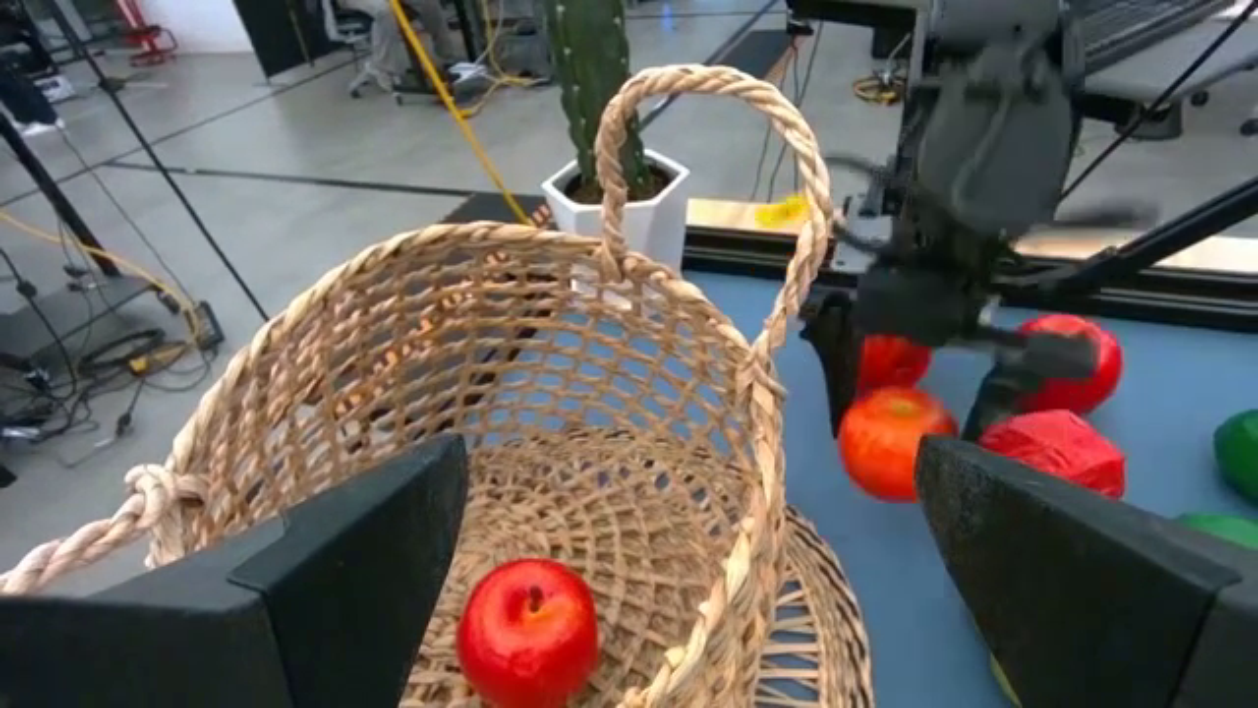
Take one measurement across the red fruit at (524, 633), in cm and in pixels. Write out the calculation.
Actual span ≈ 7.4 cm
Edges: (457, 633), (596, 633)
Span in the image = 596 − 457 = 139 px
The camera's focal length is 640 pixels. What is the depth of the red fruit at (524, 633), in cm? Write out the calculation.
Depth = focal length × actual span ÷ span in the image = 640 × 7.4 ÷ 139 = 34.1 cm
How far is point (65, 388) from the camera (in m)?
2.15
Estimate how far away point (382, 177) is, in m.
3.34
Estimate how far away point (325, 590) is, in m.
0.07
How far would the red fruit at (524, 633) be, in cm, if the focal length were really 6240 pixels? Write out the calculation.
Depth = focal length × actual span ÷ span in the image = 6240 × 7.4 ÷ 139 = 332.2 cm
